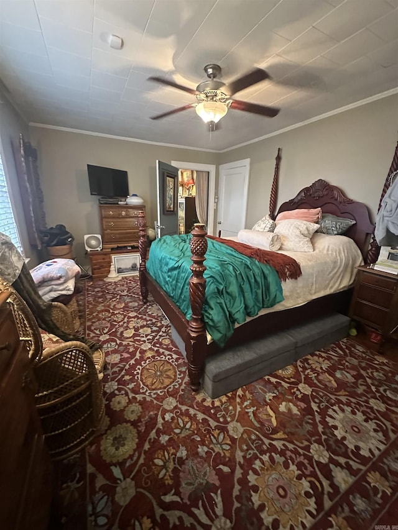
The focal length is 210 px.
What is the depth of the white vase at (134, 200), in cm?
394.9
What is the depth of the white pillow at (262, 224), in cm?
309.8
